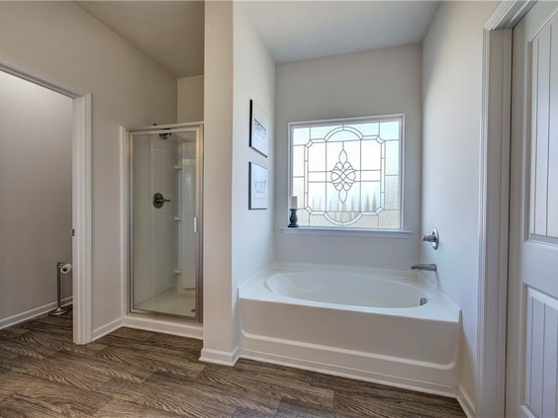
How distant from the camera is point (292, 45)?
2.54 m

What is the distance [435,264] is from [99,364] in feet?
8.36

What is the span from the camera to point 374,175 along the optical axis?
269 cm

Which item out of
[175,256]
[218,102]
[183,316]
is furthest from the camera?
[175,256]

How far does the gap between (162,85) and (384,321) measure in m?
3.16

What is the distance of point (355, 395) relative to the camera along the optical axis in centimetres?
158

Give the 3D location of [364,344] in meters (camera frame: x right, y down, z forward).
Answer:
(0.55, 0.88, 1.76)

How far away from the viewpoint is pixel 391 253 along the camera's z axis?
2.62 meters

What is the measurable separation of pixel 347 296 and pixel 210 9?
8.55 feet

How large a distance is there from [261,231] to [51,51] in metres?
2.09

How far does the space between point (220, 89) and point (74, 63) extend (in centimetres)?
121

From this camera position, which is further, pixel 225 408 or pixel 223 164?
pixel 223 164

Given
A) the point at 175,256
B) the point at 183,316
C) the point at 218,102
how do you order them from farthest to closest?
the point at 175,256, the point at 183,316, the point at 218,102

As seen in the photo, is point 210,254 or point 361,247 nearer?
point 210,254

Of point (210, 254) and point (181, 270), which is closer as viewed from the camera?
point (210, 254)

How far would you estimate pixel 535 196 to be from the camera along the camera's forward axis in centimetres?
118

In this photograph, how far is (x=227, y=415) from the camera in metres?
1.39

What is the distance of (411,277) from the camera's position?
256 centimetres

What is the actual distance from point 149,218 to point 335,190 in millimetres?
1932

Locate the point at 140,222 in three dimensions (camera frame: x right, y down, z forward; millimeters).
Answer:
(-1376, 138, 2592)

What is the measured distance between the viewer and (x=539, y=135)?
3.82 feet

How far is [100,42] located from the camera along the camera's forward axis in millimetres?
2219

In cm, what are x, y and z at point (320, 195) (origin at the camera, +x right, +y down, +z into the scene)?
(42, -14, 282)
